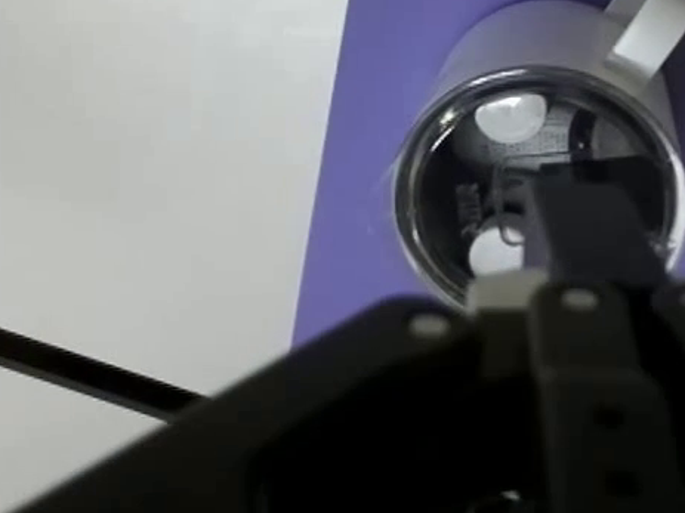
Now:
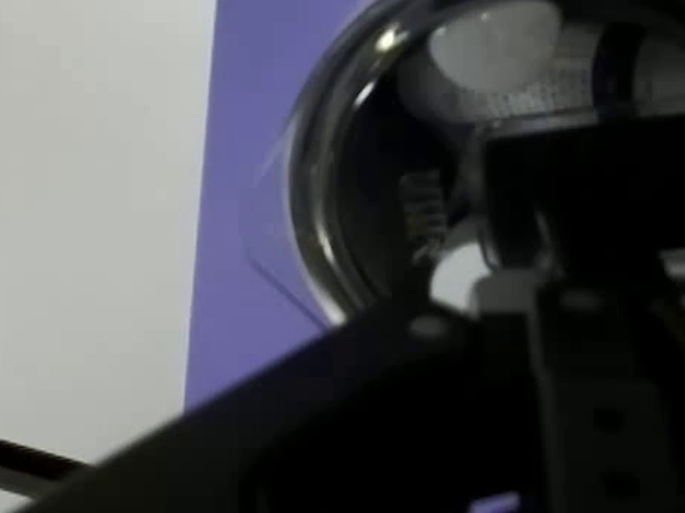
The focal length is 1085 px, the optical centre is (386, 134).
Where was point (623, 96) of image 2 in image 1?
[586, 148]
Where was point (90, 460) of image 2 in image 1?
[218, 396]
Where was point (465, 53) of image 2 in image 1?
[493, 123]
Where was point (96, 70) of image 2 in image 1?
[250, 121]
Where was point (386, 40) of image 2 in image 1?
[448, 115]
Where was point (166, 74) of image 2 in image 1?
[296, 126]
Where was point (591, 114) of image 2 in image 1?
[567, 156]
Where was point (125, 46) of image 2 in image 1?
[271, 107]
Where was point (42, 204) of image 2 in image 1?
[204, 210]
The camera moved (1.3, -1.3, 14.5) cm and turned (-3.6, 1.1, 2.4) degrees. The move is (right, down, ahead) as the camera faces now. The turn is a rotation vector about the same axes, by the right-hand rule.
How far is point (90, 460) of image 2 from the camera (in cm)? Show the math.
Match in image 1: (218, 396)
Lens distortion: small
Corrected for the turn = (218, 396) rotated by (3.6, -1.1, -2.4) degrees = (209, 333)
Parallax in y = 333 - 460 = -127 px
Pixels from centre = 333 - 134 = 199 px
Depth = (focal length · move down - pixels from centre · move ahead) / parallax = (1085 · (-1.3) - 199 · 14.5) / (-127) = (-1410.5 - 2885.5) / (-127) = -4296 / (-127) = 33.8 cm
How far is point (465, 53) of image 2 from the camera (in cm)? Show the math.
Match in image 1: (493, 123)
Lens distortion: small
Corrected for the turn = (493, 123) rotated by (3.6, -1.1, -2.4) degrees = (470, 51)
Parallax in x = 470 - 465 = 5 px, too small to triangulate
Estimated depth ≈ 17.1 cm
